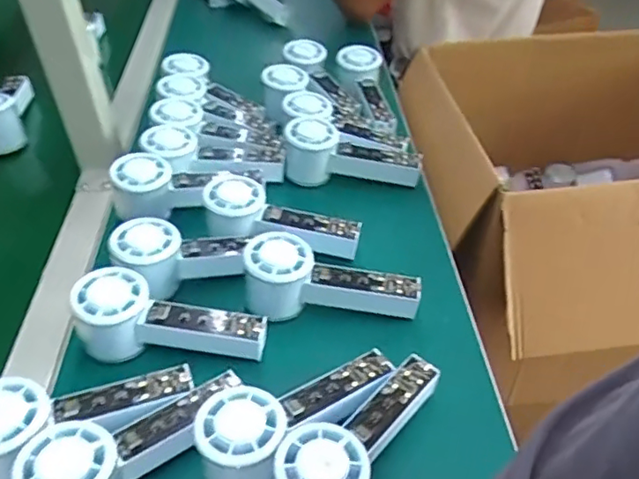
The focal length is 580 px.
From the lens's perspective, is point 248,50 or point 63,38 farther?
point 248,50

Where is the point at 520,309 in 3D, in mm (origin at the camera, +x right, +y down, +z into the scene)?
(217, 76, 617)

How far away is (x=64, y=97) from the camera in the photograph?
59.9cm

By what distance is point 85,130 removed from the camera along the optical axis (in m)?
0.625

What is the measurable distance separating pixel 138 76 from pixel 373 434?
2.335ft

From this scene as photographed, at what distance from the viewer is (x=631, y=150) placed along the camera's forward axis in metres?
1.346

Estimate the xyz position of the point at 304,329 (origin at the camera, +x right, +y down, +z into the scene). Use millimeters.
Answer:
(-13, 81, 518)

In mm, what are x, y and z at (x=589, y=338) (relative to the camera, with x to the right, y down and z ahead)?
(299, 110, 632)

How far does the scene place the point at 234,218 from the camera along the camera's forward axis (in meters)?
0.541

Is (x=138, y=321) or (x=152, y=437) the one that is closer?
(x=152, y=437)

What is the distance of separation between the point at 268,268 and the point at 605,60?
29.71 inches

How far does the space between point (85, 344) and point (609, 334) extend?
1.765ft

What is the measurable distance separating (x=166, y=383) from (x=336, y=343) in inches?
6.57

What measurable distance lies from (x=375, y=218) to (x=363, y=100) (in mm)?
162

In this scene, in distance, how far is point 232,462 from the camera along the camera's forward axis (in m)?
0.354

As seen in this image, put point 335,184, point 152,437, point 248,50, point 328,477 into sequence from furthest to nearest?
point 248,50
point 335,184
point 152,437
point 328,477

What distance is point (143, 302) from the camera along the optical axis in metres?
0.459

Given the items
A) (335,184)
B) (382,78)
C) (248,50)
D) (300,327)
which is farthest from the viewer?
(248,50)

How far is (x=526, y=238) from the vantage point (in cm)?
61.1

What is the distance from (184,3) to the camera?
106.1cm

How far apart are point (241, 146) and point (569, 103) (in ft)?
2.545

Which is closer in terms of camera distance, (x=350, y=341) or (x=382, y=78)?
(x=350, y=341)

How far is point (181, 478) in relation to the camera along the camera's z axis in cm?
39.6
